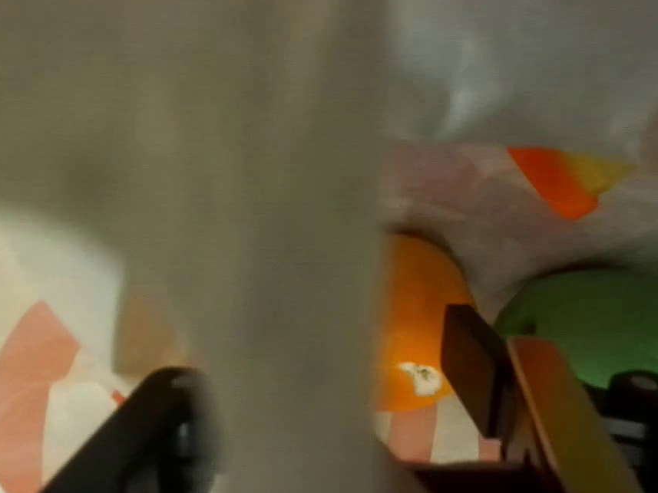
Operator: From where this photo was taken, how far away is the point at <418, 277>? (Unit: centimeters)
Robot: 19.2 cm.
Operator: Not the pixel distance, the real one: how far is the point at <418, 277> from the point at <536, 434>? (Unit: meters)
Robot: 0.087 m.
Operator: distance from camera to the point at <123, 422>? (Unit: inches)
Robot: 3.8 in.
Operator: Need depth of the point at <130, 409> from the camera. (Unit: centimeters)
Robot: 10.1 cm.
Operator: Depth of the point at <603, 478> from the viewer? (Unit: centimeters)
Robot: 8.7 cm.
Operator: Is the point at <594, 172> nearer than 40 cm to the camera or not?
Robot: Yes.
